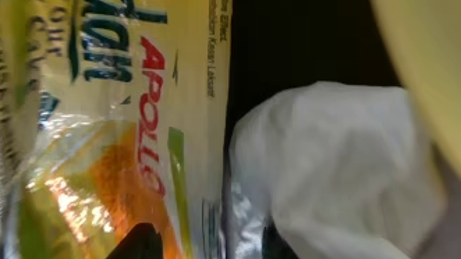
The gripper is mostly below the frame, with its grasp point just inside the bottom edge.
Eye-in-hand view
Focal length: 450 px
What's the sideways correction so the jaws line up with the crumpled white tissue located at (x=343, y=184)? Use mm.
28 millimeters to the right
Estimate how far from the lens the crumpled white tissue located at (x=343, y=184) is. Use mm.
90 millimeters
